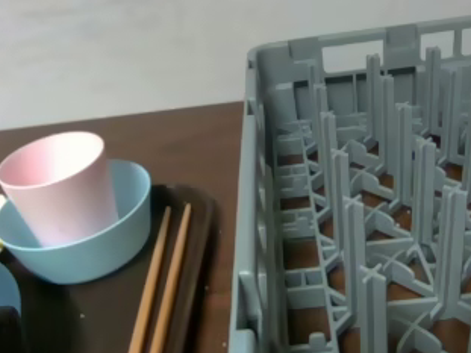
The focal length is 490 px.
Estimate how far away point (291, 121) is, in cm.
51.4
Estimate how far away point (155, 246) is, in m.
0.390
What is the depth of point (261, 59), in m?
0.476
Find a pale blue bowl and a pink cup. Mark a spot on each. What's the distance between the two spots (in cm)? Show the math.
Pale blue bowl: pixel (87, 259), depth ≈ 34.5 cm
Pink cup: pixel (43, 194), depth ≈ 32.4 cm
Difference across the image ≈ 5.2 cm
Depth difference = 34.5 − 32.4 = 2.1 cm
Distance = √(difference across the image² + depth difference²) = √(5.2² + 2.1²) = 5.6 cm
